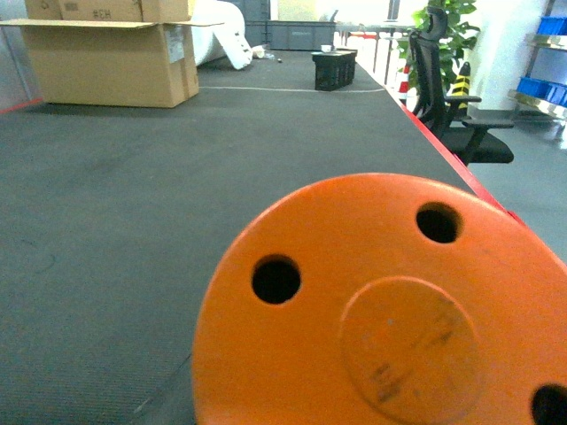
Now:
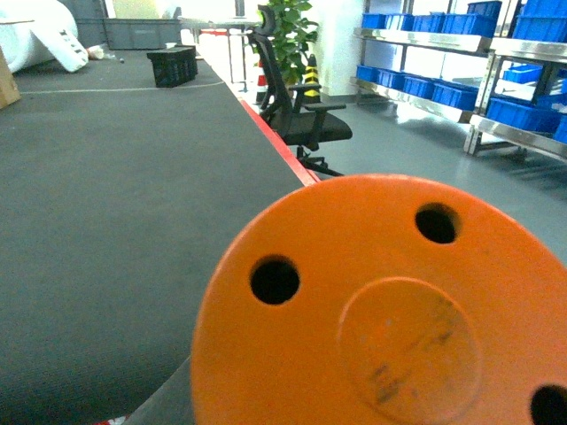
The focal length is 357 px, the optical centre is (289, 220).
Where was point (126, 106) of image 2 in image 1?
[288, 107]
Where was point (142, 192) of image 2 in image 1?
hidden
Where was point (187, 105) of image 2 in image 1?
[348, 111]
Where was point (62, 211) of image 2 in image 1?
[240, 214]
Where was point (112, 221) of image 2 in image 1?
hidden
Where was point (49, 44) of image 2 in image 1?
[224, 44]
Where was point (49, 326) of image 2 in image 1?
hidden
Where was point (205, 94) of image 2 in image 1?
[366, 100]
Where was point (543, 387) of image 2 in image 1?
on the gripper
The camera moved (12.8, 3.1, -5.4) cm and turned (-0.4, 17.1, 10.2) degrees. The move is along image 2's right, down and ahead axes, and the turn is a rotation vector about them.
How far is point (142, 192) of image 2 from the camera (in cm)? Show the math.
In image 1: hidden, so can't triangulate
Depth by eye ≈ 64.5 cm
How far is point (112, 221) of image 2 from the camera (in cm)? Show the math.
In image 1: hidden, so can't triangulate
Depth by eye ≈ 55.3 cm
